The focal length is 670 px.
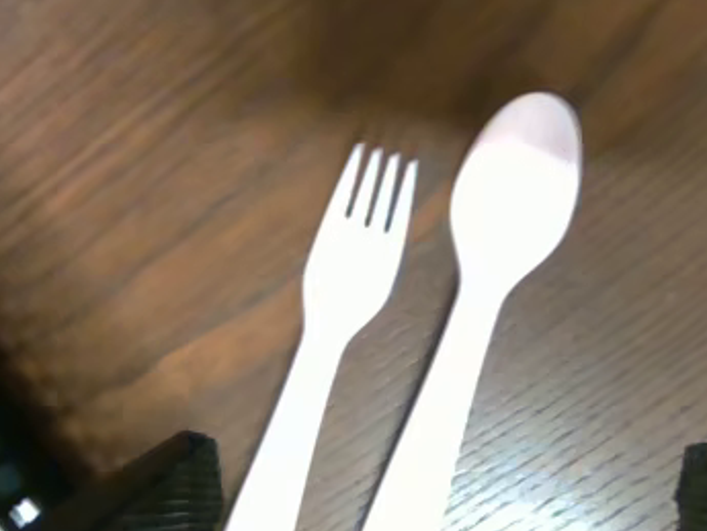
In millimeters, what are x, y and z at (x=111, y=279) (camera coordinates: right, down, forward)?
(-74, 4, 220)

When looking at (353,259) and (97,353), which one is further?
(97,353)

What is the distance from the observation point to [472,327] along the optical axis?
0.196 meters

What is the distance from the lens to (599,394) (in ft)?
0.624

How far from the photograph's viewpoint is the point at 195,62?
8.15 inches

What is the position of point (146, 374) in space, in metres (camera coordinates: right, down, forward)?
(-0.064, 0.034, 0.220)

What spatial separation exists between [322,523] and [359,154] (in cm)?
11.5

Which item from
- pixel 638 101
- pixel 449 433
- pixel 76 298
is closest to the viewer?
pixel 638 101

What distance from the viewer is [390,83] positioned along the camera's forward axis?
0.195 metres

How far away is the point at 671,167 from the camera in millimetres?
179

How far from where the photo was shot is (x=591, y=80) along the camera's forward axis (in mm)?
182

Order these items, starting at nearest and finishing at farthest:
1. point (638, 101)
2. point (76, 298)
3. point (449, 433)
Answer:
1. point (638, 101)
2. point (449, 433)
3. point (76, 298)

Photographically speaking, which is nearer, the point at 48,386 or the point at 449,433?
the point at 449,433

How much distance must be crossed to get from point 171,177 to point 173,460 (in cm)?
13.3

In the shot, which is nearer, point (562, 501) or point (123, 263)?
point (562, 501)

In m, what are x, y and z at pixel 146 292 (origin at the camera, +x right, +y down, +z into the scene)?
(-0.063, 0.008, 0.218)

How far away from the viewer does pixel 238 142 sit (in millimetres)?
206

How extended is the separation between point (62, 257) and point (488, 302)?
0.134 m

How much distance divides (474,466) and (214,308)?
0.093 m

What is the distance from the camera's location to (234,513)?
8.53 inches

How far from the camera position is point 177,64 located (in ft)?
0.683

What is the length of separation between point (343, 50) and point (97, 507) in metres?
0.150

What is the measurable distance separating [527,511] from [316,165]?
0.123 meters
